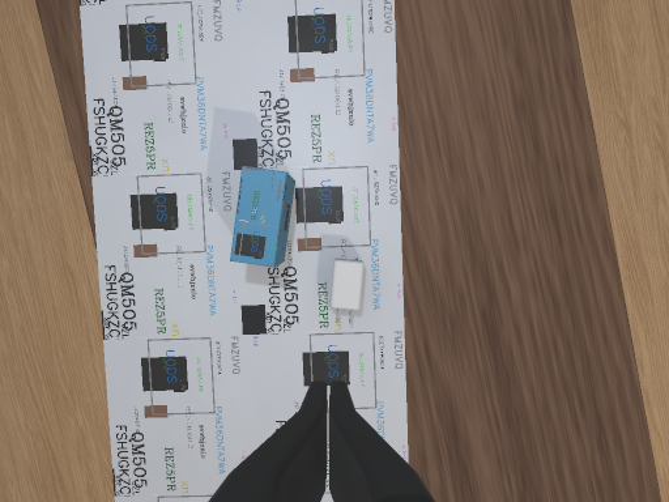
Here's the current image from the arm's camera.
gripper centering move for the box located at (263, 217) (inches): left: 2.3, then up: 2.9
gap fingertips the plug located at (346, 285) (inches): 9.6
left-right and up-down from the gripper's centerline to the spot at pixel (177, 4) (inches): left: 5.9, then up: 11.0
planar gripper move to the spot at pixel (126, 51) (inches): left: 7.9, then up: 9.3
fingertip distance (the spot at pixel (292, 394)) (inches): 11.5
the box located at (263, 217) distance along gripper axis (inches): 8.1
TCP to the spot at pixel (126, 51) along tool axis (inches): 10.6
